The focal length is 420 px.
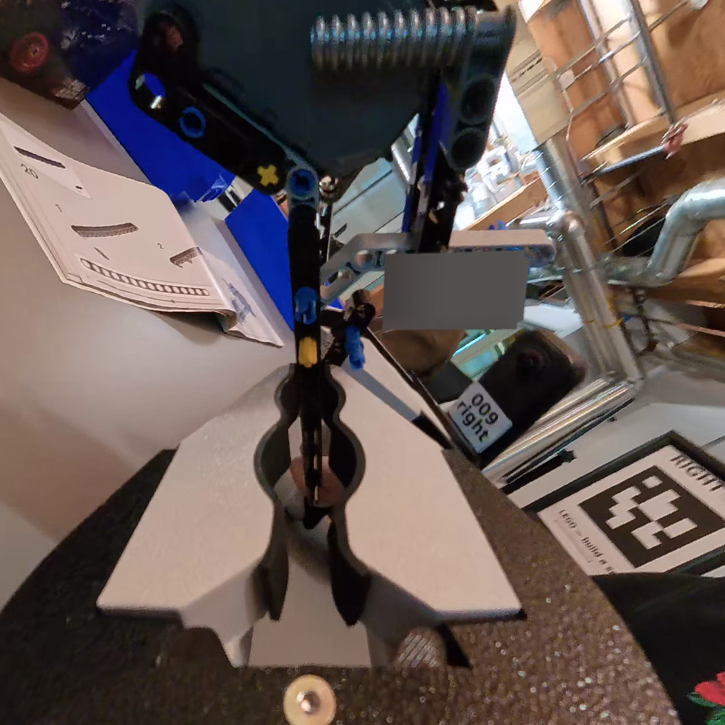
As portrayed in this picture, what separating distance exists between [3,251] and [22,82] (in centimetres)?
21.0

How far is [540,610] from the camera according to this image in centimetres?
6.4

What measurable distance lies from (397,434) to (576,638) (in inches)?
2.03

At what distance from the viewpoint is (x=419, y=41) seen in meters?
0.09

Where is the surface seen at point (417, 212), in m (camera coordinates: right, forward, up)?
(0.013, 0.118, 0.038)

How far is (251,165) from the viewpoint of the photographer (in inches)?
3.95

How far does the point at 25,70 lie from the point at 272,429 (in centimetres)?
35.6

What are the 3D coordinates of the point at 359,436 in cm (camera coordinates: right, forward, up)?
(-0.1, 10.0, -1.8)

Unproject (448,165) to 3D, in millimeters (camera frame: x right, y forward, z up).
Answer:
(18, 103, 43)

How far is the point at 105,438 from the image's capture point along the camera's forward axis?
15.9 centimetres

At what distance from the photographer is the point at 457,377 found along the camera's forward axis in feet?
7.11

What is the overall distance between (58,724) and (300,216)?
3.92 inches

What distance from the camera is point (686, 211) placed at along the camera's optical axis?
2795 mm

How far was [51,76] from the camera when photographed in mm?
316

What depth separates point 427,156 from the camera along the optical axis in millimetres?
106

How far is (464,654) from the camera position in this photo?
56 millimetres

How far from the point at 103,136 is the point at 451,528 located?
1.646 ft

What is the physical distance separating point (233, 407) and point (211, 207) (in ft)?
2.53
